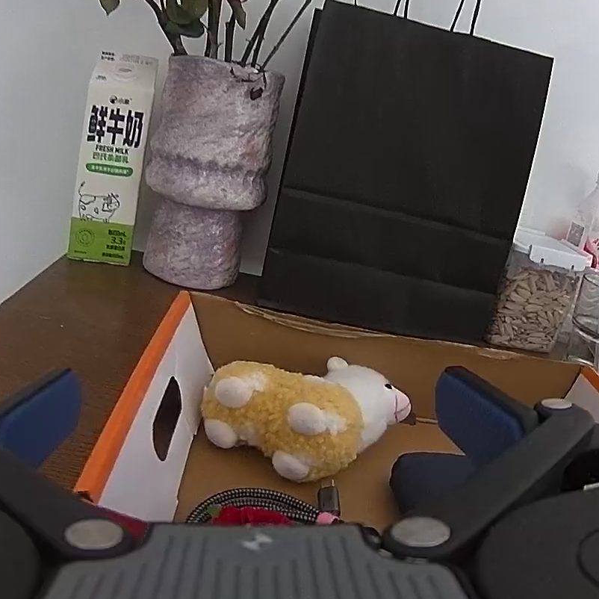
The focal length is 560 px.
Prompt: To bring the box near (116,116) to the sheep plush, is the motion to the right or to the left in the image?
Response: right

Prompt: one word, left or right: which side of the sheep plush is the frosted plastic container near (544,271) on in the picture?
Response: right

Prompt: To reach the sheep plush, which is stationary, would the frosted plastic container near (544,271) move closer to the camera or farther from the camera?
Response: closer

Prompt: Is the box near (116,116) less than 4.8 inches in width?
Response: Yes

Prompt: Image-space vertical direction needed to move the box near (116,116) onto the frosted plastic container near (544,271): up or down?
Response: down

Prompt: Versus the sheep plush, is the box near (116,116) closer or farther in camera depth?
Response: farther

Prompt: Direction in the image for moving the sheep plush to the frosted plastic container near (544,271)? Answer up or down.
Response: up

